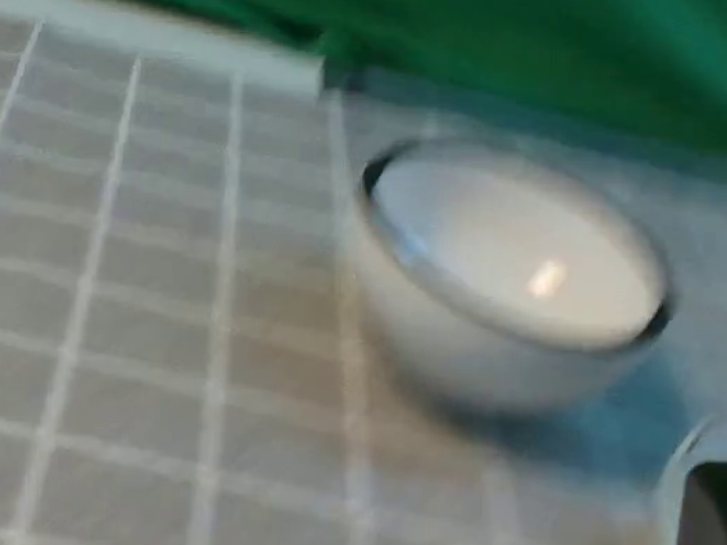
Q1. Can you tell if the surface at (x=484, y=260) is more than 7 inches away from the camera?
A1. yep

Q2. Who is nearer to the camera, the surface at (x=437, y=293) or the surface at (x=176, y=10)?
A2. the surface at (x=437, y=293)

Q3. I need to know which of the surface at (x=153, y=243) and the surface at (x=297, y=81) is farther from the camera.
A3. the surface at (x=297, y=81)

